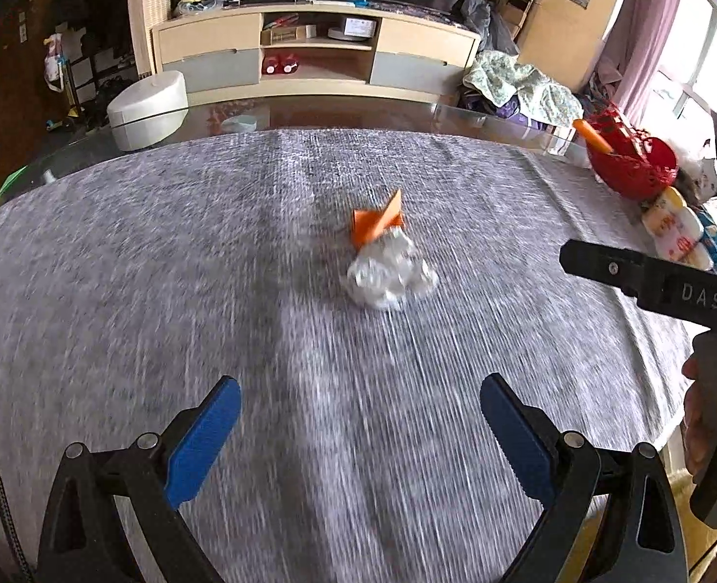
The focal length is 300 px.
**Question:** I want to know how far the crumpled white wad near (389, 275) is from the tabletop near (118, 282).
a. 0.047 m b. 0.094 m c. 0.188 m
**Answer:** c

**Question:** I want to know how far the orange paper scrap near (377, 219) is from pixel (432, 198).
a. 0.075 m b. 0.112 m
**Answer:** a

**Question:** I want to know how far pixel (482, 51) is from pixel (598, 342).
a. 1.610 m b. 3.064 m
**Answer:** a

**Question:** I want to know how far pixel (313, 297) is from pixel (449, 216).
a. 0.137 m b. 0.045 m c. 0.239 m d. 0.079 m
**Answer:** a

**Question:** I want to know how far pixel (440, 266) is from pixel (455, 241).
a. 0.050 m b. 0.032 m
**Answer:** b

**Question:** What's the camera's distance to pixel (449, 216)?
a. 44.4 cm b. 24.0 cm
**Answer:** b

